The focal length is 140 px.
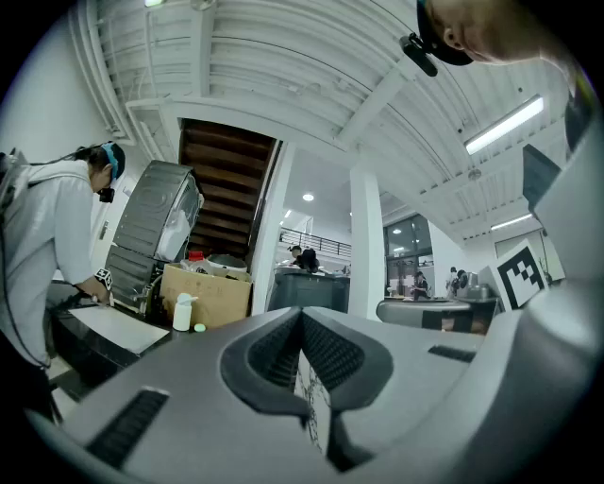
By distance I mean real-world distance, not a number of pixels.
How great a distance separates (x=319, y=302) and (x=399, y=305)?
1194 millimetres

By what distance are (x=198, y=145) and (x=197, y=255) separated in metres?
1.570

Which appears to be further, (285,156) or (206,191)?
(206,191)

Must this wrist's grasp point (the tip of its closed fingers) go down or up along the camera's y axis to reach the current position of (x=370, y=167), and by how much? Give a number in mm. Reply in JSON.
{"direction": "up", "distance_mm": 930}

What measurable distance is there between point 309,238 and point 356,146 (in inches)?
172.68

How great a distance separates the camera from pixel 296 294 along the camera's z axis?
114.5 cm

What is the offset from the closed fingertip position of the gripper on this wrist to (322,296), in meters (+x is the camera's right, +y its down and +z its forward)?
(0.186, 0.455, 1.124)

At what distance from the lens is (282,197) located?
3.987 feet

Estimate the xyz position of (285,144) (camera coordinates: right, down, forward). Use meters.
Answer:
(-0.180, -1.129, 1.485)

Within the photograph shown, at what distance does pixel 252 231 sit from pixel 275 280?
1.192 metres

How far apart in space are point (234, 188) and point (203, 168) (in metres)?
0.528

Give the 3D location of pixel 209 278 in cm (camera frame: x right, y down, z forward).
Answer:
(-49.5, 20.6, 67.9)

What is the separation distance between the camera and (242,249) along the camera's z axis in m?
2.612

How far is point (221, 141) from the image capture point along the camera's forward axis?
1.419 meters

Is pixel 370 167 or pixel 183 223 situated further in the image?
pixel 370 167

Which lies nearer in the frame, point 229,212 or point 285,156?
point 285,156

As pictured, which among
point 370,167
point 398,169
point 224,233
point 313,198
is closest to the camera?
point 370,167

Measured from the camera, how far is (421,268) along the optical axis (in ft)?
14.823

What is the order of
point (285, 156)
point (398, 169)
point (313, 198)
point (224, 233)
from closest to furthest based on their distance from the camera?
point (285, 156)
point (398, 169)
point (224, 233)
point (313, 198)

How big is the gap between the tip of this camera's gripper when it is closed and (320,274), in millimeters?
1129

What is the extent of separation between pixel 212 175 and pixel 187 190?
80.0 cm

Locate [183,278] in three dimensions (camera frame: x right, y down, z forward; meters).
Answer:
(-0.630, 0.205, 0.627)

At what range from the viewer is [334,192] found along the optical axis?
4.572 metres

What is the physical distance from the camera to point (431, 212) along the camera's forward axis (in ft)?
7.268

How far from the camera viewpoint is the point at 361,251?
1.238 metres

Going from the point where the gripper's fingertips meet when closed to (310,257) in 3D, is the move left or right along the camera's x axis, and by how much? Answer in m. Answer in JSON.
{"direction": "right", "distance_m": 0.077}

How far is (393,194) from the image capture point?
1.984 m
